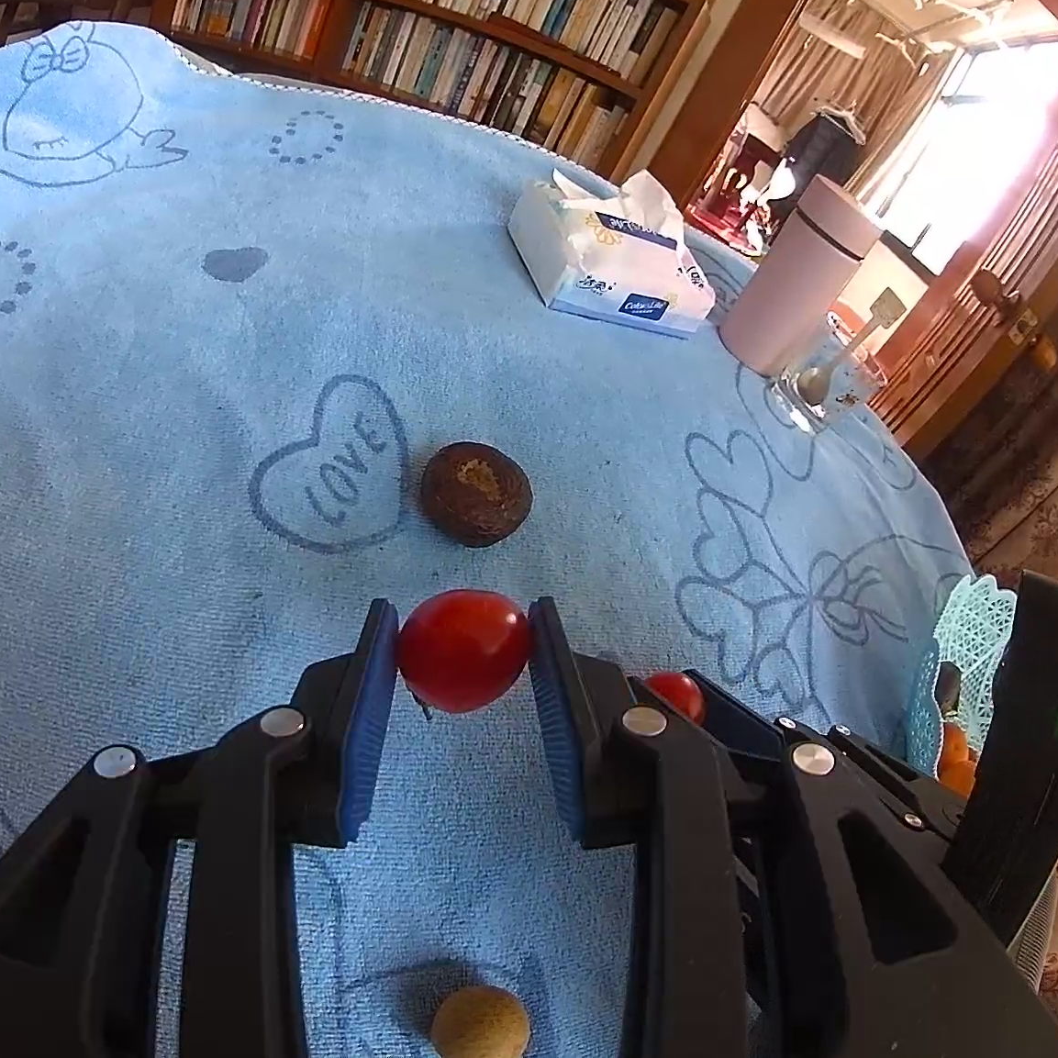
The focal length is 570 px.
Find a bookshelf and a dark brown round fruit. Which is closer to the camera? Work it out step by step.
Bookshelf: at (430, 3), depth ≈ 101.1 cm
Dark brown round fruit: at (475, 495), depth ≈ 19.1 cm
Compare the depths: 19.1 < 101.1
Closer to the camera: dark brown round fruit
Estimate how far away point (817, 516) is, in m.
0.305
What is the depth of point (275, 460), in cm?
19.0
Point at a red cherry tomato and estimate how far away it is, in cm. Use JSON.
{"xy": [462, 649], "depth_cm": 11.4}
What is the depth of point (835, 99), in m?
3.149
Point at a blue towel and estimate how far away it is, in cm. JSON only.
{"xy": [100, 378], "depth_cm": 17.9}
